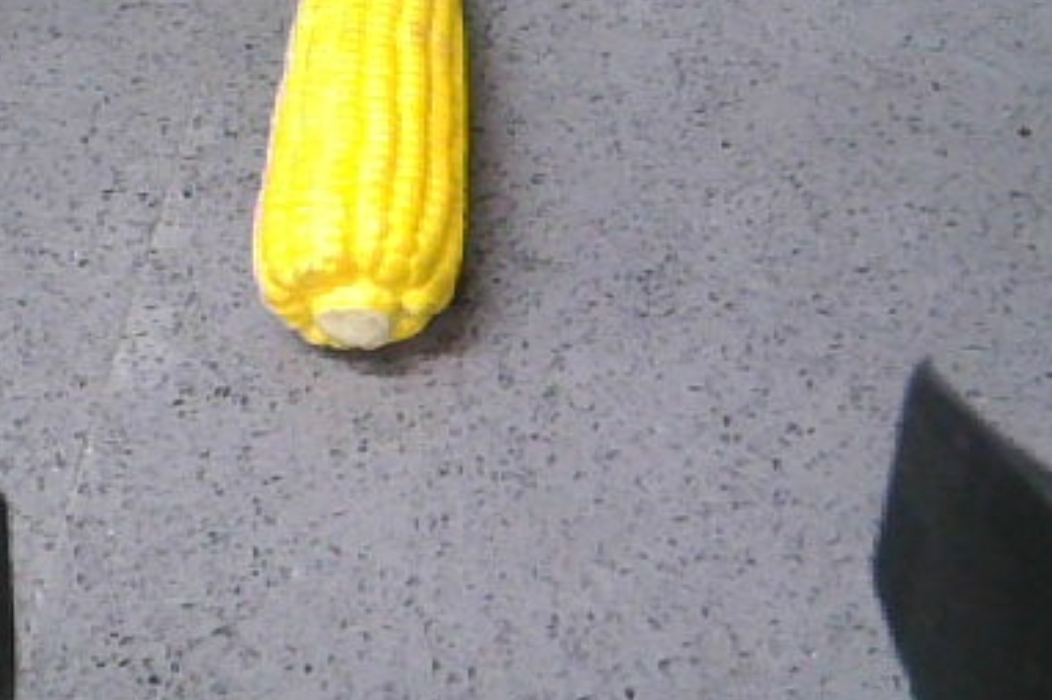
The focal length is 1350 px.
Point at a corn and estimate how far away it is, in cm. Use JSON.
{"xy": [359, 219], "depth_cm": 31.3}
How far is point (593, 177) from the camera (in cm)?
37.7
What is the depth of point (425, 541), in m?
0.30
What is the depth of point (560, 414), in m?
0.33
